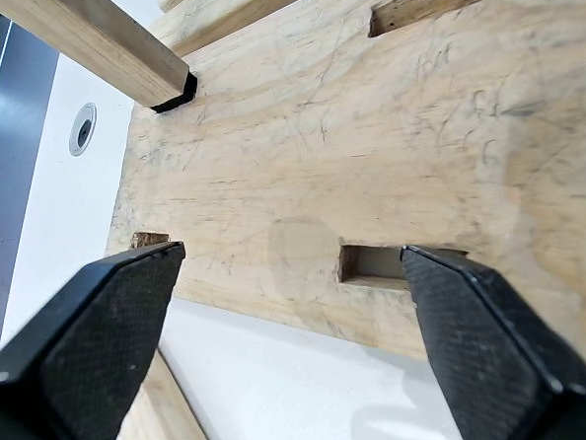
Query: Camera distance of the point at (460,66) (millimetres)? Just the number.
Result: 99
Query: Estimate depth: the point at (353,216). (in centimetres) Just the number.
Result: 11
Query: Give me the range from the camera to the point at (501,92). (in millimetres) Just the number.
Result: 92
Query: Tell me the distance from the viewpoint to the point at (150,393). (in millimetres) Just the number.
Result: 171
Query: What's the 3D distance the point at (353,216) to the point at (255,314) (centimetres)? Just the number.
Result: 6
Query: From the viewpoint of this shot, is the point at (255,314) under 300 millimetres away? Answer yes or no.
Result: Yes
